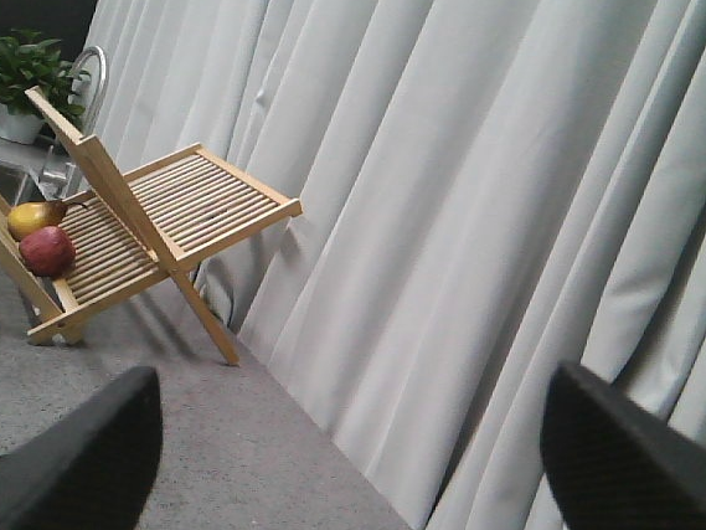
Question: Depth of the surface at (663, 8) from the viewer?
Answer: around 0.57 m

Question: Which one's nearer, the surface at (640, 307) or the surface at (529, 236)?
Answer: the surface at (640, 307)

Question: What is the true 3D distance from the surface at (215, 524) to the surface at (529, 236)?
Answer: around 0.44 m

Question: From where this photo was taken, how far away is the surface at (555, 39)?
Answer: around 0.66 m

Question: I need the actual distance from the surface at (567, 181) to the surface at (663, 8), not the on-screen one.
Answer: around 0.19 m

